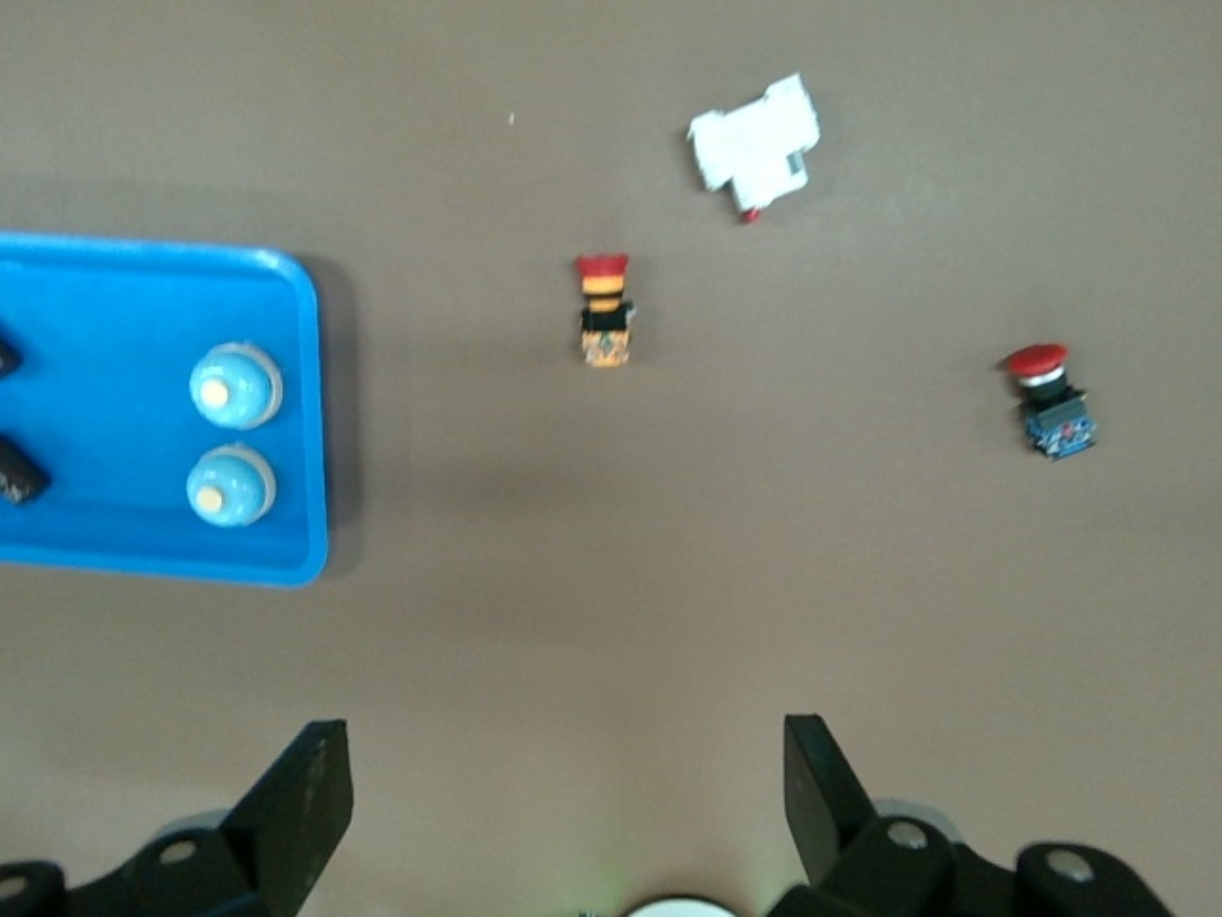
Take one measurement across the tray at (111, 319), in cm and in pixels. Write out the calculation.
Physical size ≈ 26.4 cm
Opposite edges: (164, 243), (164, 574)
Size in pixels = 574 − 243 = 331 px
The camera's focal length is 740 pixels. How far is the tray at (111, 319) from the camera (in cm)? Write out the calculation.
Distance = focal length × physical size / size in pixels = 740 × 26.4 / 331 = 59.0 cm
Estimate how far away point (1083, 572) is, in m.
0.576
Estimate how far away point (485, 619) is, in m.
0.626
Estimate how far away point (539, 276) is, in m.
0.547
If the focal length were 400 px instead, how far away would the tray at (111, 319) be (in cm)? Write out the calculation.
Distance = focal length × physical size / size in pixels = 400 × 26.4 / 331 = 31.9 cm
